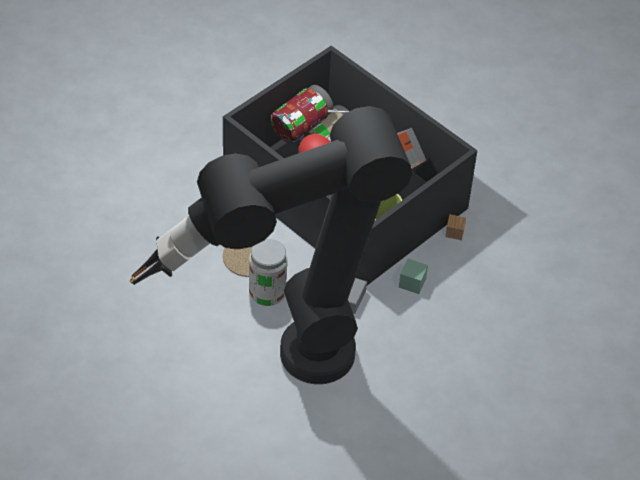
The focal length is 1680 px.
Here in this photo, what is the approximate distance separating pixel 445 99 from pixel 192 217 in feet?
3.286

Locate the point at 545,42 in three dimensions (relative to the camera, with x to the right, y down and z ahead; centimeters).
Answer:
(49.6, -43.5, 370.6)

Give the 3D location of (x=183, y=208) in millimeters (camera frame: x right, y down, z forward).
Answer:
(-271, -63, 3348)

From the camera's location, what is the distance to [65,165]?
341.0 cm

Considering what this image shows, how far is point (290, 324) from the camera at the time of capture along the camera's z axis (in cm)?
312.9

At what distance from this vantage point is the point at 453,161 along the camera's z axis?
3.310 metres

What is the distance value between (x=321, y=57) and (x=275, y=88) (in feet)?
0.423

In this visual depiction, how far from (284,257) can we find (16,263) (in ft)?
1.748

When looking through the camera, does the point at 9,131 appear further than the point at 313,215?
Yes

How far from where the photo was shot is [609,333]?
10.453ft

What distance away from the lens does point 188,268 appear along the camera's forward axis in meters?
3.248

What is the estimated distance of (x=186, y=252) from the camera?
9.055 feet

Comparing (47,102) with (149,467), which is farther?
(47,102)

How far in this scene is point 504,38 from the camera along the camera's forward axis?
12.169ft

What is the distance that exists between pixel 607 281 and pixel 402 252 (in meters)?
0.402

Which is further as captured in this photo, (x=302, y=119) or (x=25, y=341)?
(x=302, y=119)

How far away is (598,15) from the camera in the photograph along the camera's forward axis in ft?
12.372
